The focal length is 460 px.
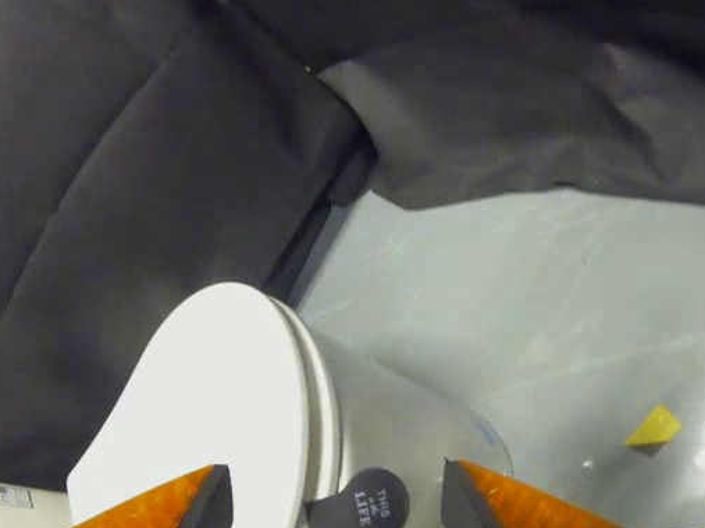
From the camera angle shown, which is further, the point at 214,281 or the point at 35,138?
the point at 214,281

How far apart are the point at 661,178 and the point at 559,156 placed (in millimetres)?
176

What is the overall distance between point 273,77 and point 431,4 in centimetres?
34.2

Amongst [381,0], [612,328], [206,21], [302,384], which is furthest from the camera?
[206,21]

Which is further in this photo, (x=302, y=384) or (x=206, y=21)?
(x=206, y=21)

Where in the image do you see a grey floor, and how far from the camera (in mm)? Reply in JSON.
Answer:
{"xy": [590, 304], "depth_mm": 537}

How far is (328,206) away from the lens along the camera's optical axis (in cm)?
99.5

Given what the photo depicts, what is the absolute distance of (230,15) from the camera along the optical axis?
668 mm

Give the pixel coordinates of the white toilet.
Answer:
(395, 443)

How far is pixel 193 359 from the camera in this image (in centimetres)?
35.2

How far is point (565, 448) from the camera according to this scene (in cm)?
45.7

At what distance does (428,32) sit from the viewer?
1.958ft

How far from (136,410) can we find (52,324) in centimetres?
38.1

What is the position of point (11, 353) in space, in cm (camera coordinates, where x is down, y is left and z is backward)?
(16.5, 58.5, -60.9)

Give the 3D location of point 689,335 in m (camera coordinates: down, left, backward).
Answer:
(0.087, -0.397, -0.424)

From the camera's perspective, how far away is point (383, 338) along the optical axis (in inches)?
29.28

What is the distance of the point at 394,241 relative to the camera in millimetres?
849

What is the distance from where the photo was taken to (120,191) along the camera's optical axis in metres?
0.647

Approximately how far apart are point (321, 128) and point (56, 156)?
19.81 inches

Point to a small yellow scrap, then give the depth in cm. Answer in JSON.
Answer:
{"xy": [654, 427], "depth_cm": 39.8}
